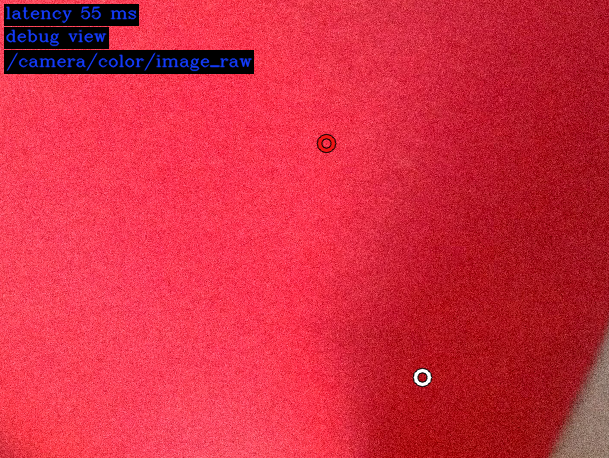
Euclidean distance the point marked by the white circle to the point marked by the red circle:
0.029 metres
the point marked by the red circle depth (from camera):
0.074 metres
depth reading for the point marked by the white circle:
0.077 metres
